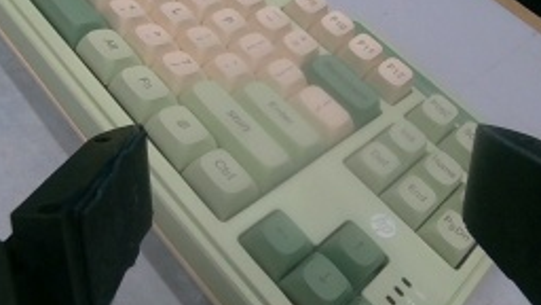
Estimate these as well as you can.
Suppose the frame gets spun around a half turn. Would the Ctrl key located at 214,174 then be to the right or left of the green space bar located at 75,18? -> Left
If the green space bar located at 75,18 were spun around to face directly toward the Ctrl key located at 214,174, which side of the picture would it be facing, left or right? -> Right
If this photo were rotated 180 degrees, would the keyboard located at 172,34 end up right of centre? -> Yes
